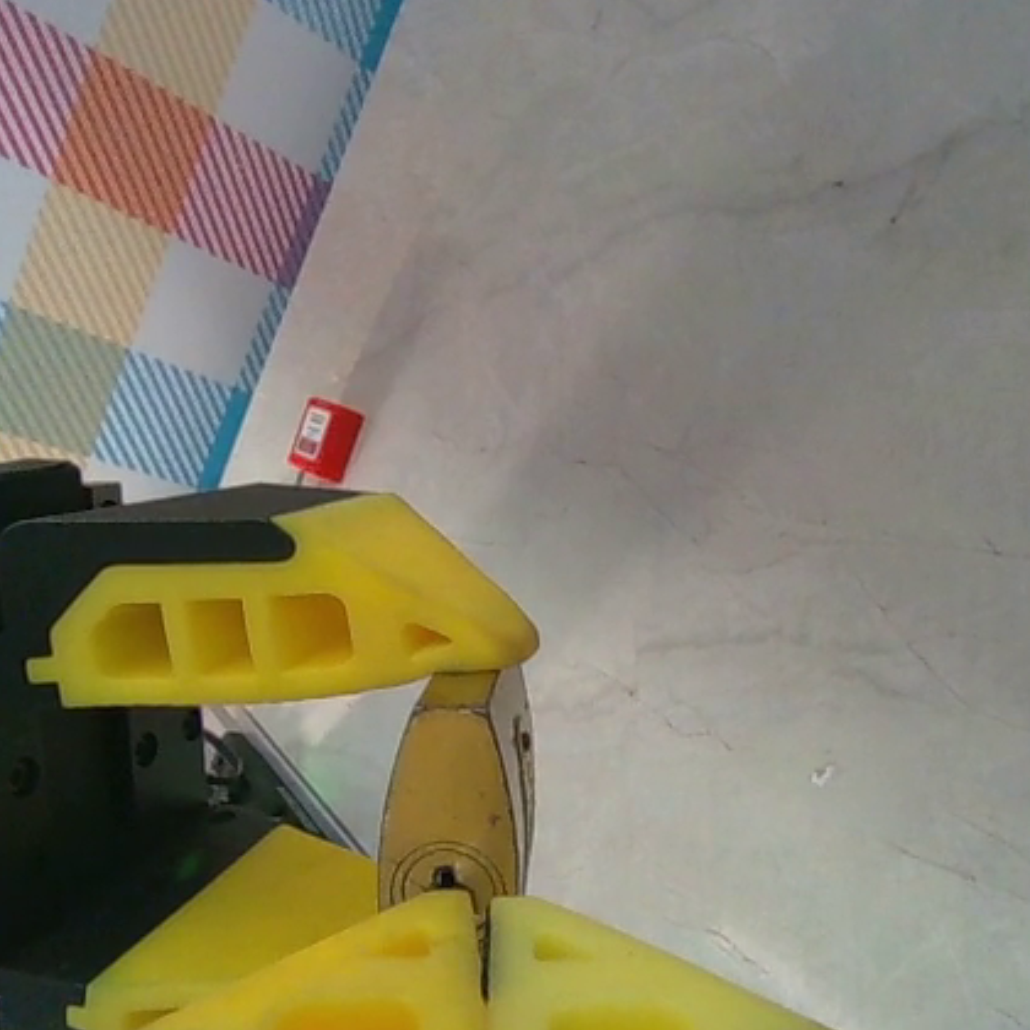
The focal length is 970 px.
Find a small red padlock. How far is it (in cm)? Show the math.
Location: (327, 427)
Endpoints: (297, 430), (352, 449)
Span in the image = sqrt((352 - 297)^2 + (449 - 430)^2) = 58 px
Real span ≈ 3.8 cm
Distance from the camera = focal length * real span / span in the image = 970 * 3.8 / 58 = 63.6 cm
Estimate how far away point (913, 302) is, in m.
0.340
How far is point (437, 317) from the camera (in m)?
0.556
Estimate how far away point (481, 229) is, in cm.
54.0
